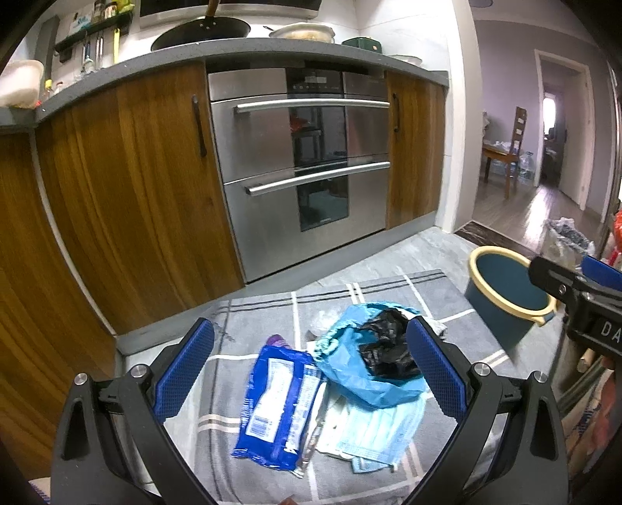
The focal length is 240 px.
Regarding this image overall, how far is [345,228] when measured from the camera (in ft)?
2.751

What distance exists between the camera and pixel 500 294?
0.520 m

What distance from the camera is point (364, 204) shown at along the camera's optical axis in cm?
83.4

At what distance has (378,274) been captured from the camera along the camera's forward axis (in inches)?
34.90

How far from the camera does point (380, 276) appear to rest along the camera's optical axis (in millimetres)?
876

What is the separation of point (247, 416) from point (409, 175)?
0.983 m

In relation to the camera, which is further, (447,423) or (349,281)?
(349,281)

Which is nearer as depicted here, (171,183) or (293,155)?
(171,183)

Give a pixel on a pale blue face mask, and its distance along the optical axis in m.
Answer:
[373,439], 0.203 m

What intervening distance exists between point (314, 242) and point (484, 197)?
5.633ft

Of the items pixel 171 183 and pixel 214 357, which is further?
pixel 171 183

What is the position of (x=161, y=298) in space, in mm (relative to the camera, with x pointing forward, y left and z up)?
(584, 416, -126)

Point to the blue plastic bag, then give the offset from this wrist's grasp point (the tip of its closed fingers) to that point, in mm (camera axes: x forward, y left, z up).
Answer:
(350, 373), offset (116, -49, -101)

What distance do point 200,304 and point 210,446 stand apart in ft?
1.629

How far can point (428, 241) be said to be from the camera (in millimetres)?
1061

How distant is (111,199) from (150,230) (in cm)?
13.4

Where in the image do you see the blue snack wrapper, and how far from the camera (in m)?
[280, 404], 0.256 m

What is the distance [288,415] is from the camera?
0.245 m

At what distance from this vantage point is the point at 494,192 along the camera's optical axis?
168.8 centimetres

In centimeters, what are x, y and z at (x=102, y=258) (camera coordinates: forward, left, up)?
(44.1, 52.2, -1.1)
